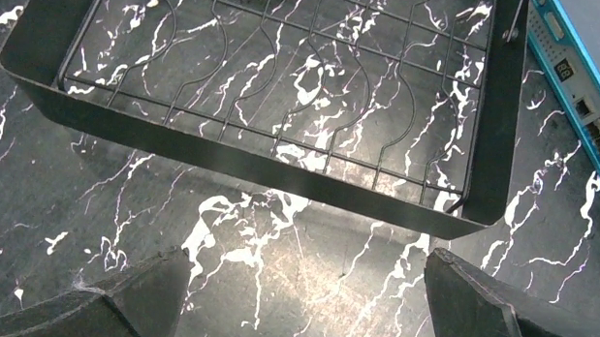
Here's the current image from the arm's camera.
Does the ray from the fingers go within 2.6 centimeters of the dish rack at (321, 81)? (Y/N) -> N
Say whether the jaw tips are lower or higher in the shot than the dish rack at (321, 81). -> lower
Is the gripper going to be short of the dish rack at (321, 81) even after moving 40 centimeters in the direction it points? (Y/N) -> N
